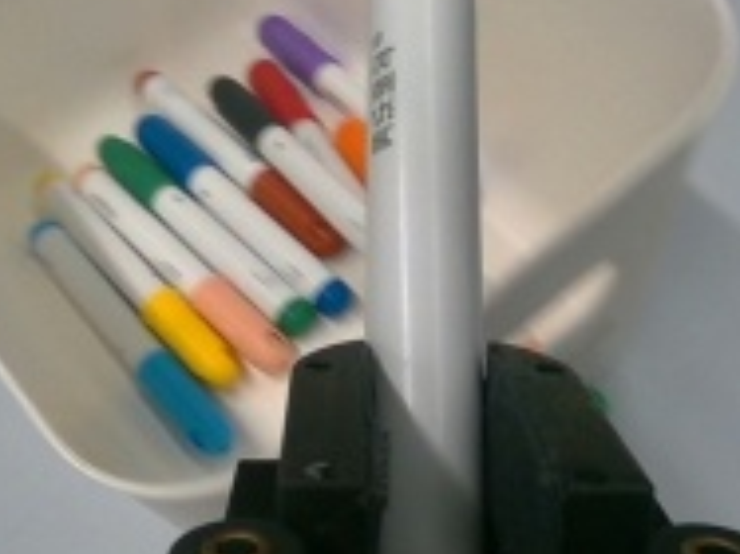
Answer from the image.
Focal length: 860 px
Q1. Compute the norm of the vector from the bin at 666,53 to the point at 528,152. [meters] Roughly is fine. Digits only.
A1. 0.10

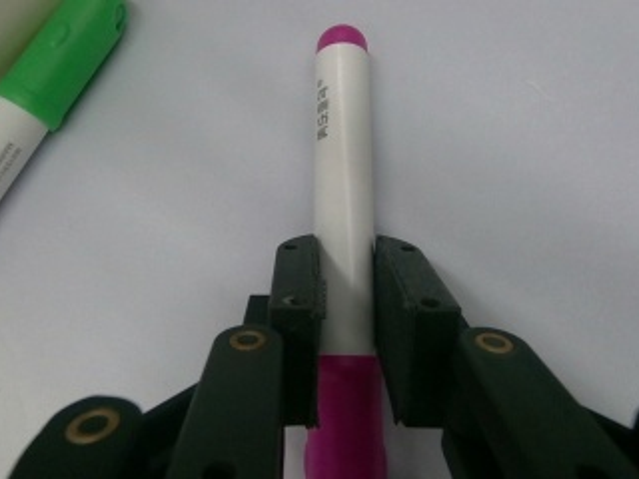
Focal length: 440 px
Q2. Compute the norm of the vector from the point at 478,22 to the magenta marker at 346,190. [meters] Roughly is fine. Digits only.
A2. 0.08

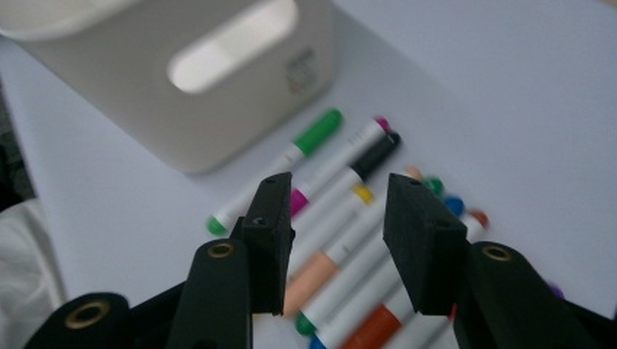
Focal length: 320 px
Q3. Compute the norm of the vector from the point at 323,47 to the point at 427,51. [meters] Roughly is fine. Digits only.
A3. 0.12

